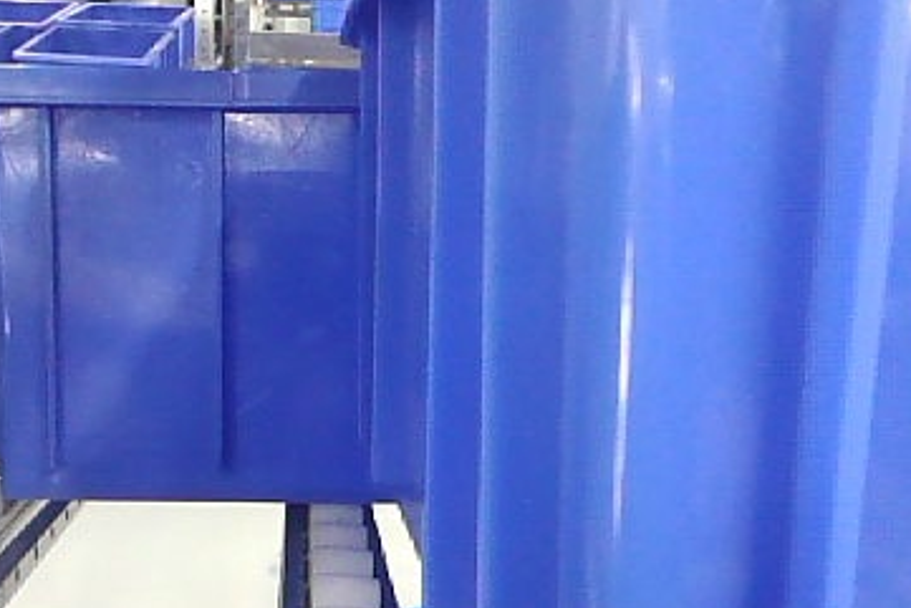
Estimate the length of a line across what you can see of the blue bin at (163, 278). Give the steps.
Real size ≈ 17.9 cm
Endpoints: (148, 71), (180, 499)
Size in the image = √((180 − 148)² + (499 − 71)²) = 429 px
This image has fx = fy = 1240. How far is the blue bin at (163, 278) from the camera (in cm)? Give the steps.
Depth = focal length × real size ÷ size in the image = 1240 × 17.9 ÷ 429 = 51.7 cm
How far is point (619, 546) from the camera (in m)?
0.168
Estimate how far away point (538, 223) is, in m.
0.205
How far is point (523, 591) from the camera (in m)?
0.211
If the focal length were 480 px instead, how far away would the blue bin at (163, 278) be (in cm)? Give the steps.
Depth = focal length × real size ÷ size in the image = 480 × 17.9 ÷ 429 = 20.0 cm
